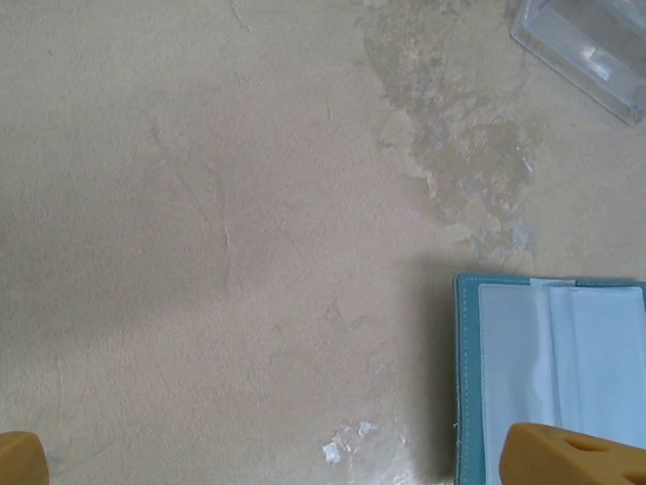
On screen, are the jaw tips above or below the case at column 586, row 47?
below
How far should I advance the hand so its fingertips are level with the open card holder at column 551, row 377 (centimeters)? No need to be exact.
13 cm
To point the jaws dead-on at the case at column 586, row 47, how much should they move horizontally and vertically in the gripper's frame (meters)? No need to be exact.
right 0.20 m; up 0.08 m
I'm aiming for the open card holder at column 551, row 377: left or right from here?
right
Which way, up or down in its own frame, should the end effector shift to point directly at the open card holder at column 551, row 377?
down
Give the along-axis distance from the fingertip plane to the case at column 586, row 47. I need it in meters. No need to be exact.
0.26 m
